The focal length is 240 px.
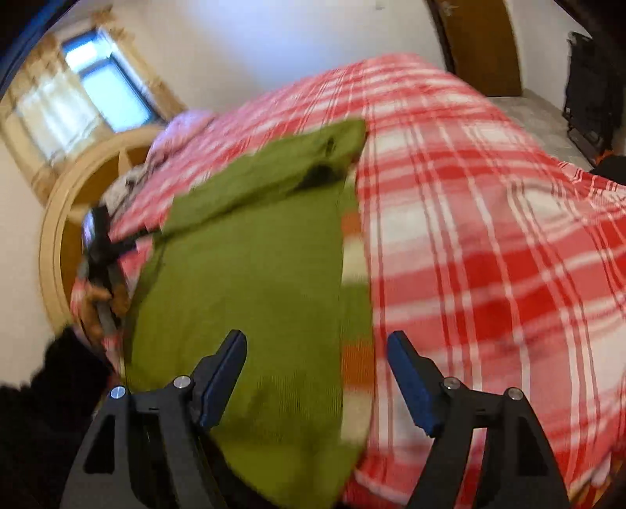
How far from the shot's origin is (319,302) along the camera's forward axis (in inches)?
8.15

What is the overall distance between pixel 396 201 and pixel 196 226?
0.325 m

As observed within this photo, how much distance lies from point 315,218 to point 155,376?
29.9 cm

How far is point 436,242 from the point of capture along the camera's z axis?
18.9 centimetres

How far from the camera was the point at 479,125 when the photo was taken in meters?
0.256

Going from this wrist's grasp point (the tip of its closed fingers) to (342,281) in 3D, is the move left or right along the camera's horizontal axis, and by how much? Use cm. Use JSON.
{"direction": "right", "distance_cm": 2.3}

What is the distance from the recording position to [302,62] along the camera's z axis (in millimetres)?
1609

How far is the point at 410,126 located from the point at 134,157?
191.8 cm

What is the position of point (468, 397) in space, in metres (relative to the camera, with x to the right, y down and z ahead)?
(0.053, 0.044, 0.062)

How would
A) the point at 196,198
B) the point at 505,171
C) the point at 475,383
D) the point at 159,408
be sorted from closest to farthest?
the point at 159,408
the point at 475,383
the point at 505,171
the point at 196,198

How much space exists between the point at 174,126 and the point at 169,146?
0.299 metres

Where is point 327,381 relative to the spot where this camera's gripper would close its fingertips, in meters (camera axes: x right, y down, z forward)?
(0.009, 0.049, 0.044)

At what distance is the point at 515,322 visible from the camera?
0.411 ft

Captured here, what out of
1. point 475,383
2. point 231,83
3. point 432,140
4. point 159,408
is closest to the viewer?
point 159,408

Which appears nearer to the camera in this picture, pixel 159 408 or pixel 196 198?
pixel 159 408

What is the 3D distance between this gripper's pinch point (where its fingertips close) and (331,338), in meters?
0.062

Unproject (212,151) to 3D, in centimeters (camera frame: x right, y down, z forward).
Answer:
(-36.7, -42.4, 73.4)

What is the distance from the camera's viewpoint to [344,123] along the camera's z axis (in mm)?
368

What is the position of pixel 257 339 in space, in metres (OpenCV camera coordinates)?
(-0.053, 0.064, 0.215)

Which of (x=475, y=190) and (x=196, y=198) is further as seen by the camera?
(x=196, y=198)

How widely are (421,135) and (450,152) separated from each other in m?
0.066

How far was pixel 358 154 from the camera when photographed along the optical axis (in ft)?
1.019

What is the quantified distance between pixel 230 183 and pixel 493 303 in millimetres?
449

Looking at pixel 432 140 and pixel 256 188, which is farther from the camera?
pixel 256 188

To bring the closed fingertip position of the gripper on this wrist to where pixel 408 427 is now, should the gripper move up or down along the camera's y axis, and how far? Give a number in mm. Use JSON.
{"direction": "down", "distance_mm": 75}

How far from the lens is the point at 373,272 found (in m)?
0.203

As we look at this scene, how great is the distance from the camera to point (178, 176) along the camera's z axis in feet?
2.465
